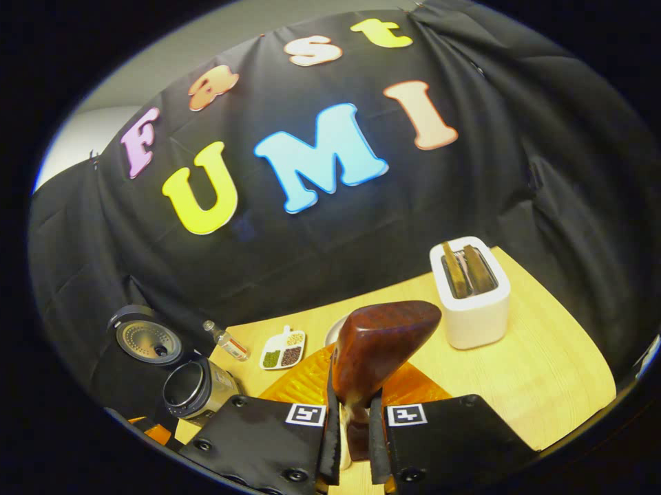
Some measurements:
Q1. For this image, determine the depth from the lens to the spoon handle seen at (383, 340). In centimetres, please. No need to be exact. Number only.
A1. 6

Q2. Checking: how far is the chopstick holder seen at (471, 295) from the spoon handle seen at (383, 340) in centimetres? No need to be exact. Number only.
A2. 30

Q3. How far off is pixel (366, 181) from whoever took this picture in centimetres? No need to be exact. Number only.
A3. 62

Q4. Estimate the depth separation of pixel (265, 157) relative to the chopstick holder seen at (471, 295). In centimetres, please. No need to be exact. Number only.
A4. 34

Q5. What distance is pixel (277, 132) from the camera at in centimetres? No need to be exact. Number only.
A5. 59

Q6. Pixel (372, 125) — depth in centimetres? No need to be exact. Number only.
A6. 56

